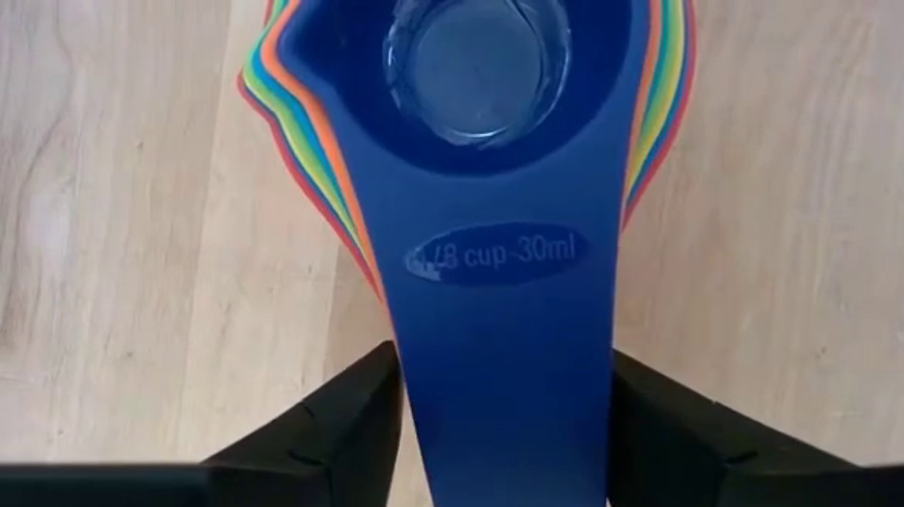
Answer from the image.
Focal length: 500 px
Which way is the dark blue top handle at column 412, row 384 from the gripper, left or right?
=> Left
